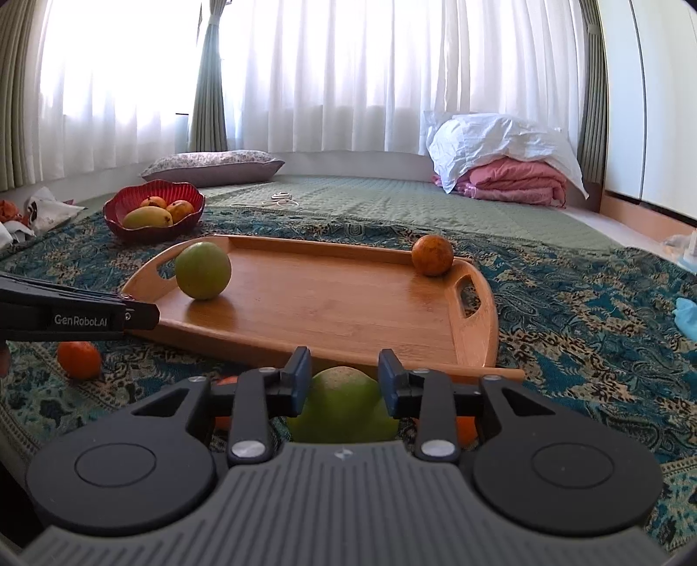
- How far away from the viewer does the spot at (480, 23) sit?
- 127.8 cm.
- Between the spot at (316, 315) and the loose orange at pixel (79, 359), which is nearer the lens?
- The loose orange at pixel (79, 359).
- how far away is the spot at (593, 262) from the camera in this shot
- 51.1 cm.
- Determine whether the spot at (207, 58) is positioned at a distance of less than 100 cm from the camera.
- No.
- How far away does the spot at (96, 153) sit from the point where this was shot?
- 104.9 cm.
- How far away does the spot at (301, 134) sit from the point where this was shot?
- 172.6 cm.
